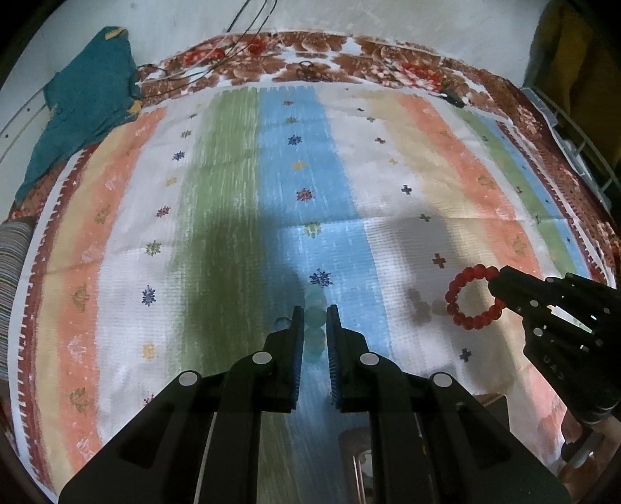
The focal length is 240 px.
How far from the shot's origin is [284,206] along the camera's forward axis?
0.913 ft

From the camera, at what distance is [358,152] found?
335 mm

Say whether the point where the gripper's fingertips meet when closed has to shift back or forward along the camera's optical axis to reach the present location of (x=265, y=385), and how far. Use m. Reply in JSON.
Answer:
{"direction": "back", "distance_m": 0.061}

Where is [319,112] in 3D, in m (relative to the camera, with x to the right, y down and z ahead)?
(0.009, -0.264, 0.383)

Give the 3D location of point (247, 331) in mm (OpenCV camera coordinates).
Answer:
(-63, 70, 208)

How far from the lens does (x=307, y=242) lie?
0.842 feet

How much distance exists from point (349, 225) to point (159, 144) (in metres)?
0.36

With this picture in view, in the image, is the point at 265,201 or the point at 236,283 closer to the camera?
the point at 236,283

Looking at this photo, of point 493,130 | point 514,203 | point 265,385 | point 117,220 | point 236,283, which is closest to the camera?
point 265,385

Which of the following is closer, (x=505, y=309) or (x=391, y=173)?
(x=505, y=309)

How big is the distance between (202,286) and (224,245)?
0.168ft

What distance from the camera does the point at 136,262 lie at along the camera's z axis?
0.22 metres

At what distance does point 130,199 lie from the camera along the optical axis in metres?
0.27

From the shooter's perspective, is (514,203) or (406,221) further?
(514,203)

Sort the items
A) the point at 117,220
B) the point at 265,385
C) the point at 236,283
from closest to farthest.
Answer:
the point at 265,385
the point at 236,283
the point at 117,220

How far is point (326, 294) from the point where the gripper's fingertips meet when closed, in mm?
102

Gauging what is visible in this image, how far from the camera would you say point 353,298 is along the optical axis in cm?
23.1

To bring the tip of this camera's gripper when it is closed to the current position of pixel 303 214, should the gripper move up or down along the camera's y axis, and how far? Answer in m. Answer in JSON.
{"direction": "up", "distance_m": 0.083}

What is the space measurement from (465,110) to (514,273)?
0.64m

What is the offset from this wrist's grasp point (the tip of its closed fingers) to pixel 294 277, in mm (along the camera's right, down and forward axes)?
(-20, -13, 108)

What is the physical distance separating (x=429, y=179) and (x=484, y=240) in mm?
123

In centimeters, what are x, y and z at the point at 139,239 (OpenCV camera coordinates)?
(-21.9, -2.1, 23.8)

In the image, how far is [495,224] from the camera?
29.5cm

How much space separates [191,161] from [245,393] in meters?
0.35

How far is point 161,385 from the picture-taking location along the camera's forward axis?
6.65 inches

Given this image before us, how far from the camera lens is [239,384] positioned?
0.07m

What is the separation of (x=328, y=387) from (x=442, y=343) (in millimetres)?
126
